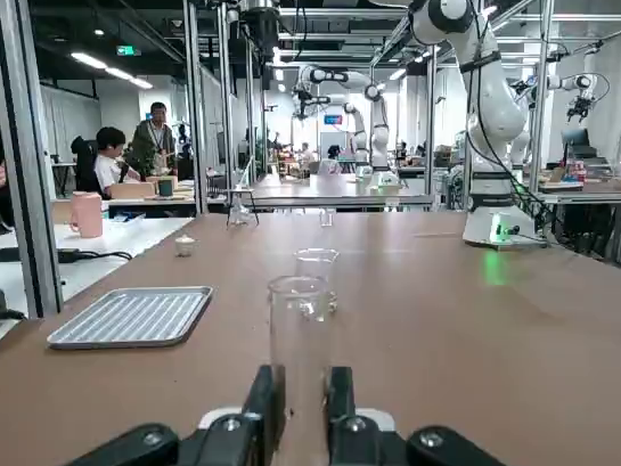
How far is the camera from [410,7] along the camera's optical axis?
1049 mm

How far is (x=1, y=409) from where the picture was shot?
0.490 metres

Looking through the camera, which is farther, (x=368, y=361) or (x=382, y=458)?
(x=368, y=361)

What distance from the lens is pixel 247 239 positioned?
1.381 m

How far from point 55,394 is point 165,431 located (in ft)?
1.650

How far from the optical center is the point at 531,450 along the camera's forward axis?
1.290 feet

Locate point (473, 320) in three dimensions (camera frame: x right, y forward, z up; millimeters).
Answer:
(263, 699, -142)

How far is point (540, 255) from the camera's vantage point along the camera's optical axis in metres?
1.113

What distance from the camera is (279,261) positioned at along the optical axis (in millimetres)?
1099

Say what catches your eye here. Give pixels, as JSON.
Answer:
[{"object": "beaker", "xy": [316, 263]}, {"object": "clear test tube", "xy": [302, 312]}]

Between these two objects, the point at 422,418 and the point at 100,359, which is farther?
the point at 100,359

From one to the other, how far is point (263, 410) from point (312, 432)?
21 mm

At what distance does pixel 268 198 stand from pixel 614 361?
2.138 metres

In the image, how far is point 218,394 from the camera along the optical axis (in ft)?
1.663

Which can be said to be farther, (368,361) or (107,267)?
(107,267)

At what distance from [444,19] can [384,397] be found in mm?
893

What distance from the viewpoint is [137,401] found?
49.6 cm

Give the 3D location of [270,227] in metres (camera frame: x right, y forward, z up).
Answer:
(-0.139, 1.580, 0.019)
